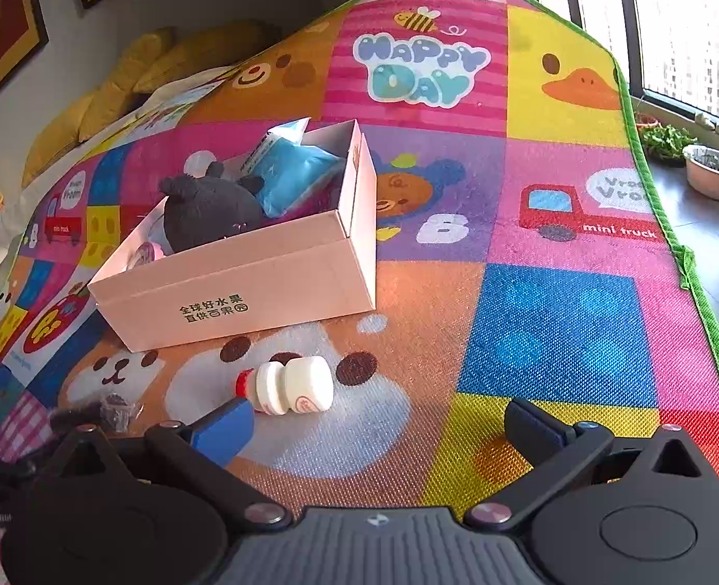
What's the distance from my viewpoint to the surface at column 488, row 492, in inches?
4.9 in.
camera to the surface at column 206, row 183 longer than camera to the surface at column 230, row 573? Write 1 for yes and 0 for no.
1
How far into the scene is the surface at column 500, row 239, counting from the camera, in inches?
Roughly 9.8 in from the viewpoint.
Has the surface at column 421, row 407 got more than 10 in of space between it and the camera? Write 1 for yes and 0 for no.
0
Depth reading at the surface at column 126, row 140, in inches?
Its depth is about 18.6 in.
